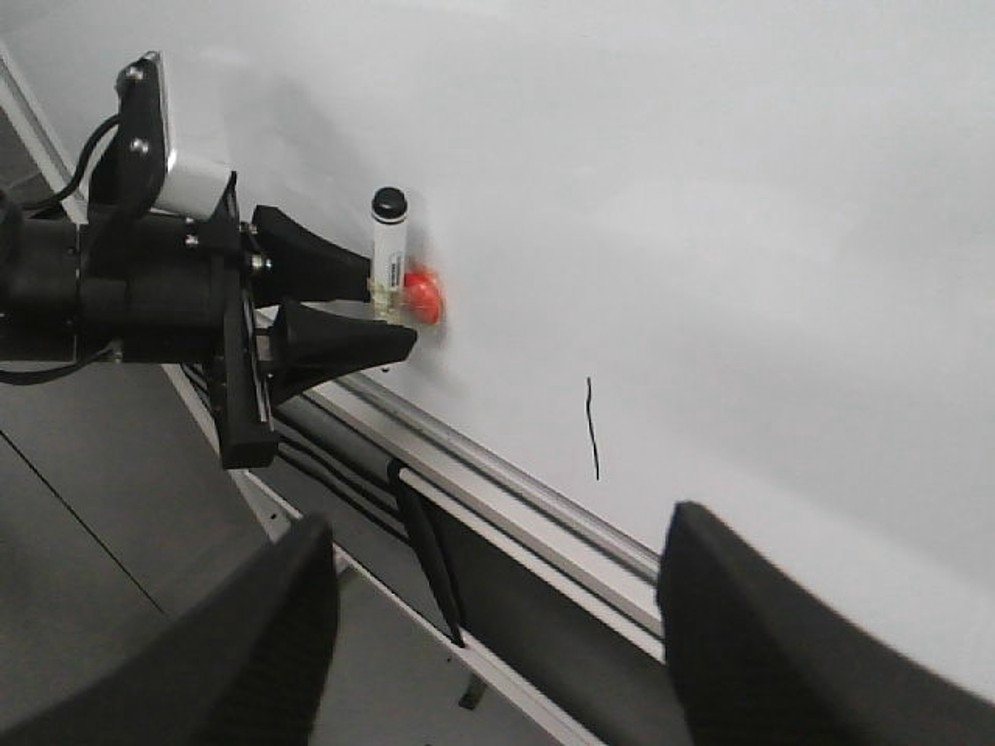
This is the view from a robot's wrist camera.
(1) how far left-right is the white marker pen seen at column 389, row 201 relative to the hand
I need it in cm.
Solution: Something like 4.5 centimetres to the left.
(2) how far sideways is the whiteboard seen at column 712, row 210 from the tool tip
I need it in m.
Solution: About 0.064 metres to the right, I think.
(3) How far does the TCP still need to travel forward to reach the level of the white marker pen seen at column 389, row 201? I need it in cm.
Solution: 21.8 centimetres forward.
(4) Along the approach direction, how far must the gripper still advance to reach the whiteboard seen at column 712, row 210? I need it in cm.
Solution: The whiteboard seen at column 712, row 210 is 13.2 centimetres ahead.
